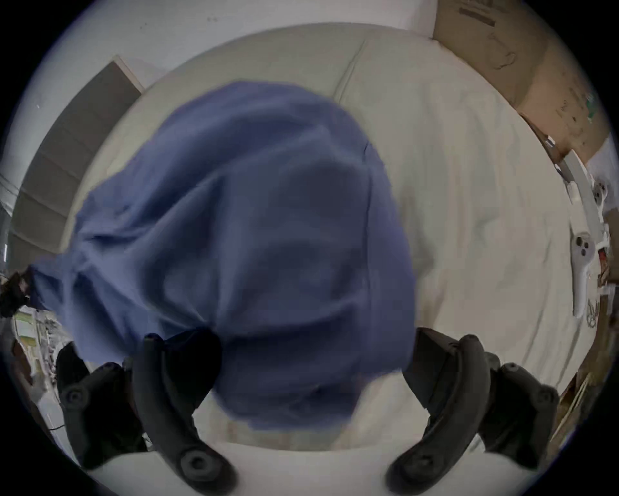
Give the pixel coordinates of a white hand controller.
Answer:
(580, 268)

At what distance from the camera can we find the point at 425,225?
9.8 cm

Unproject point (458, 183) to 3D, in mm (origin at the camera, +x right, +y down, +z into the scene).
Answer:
(113, -49, 102)

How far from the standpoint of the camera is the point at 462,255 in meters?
0.090

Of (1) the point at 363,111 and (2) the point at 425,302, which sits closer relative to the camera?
(2) the point at 425,302

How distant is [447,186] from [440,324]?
0.094 metres

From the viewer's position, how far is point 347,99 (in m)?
0.136

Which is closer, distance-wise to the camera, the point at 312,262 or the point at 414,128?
the point at 312,262

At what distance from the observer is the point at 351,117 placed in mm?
123

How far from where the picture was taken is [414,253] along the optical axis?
91mm

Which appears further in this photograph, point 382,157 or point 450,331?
point 382,157

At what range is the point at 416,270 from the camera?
88 mm

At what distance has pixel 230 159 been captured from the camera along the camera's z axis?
9.4 centimetres

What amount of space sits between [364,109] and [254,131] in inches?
4.17

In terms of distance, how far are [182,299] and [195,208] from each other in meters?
0.051

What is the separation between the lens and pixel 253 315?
83mm

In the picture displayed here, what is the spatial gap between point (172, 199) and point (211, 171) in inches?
1.17

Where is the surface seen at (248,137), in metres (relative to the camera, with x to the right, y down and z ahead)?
(-0.037, -0.067, 0.094)
